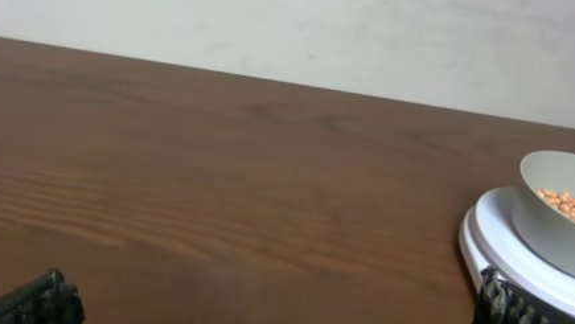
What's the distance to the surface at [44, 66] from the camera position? approximately 0.531 m
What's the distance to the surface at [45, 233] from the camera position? approximately 0.307 m
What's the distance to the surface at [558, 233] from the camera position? approximately 0.286 m
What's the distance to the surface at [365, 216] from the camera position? approximately 0.380 m
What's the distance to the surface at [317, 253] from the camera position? approximately 0.334 m
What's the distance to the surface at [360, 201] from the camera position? approximately 0.398 m
